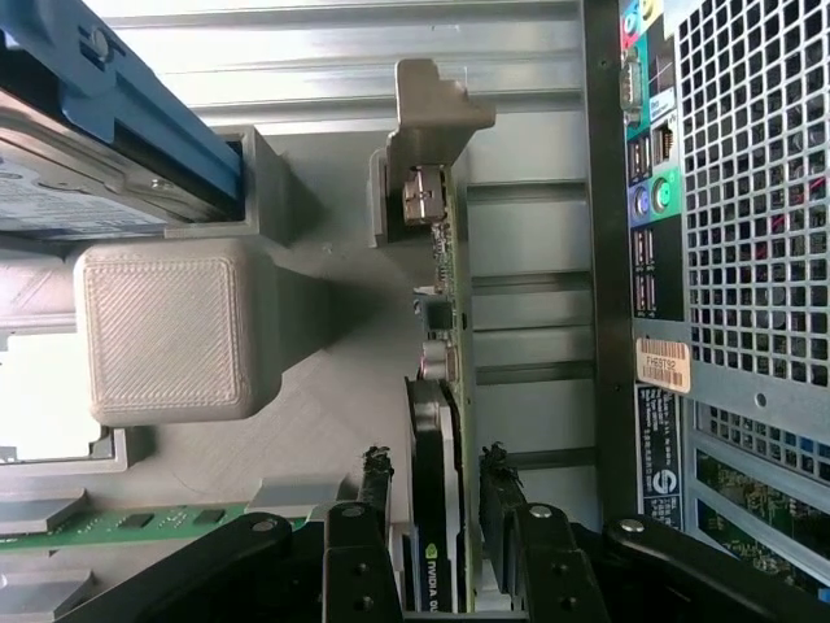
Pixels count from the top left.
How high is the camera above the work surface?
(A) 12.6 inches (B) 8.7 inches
B
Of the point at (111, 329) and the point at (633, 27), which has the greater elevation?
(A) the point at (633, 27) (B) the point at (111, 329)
B
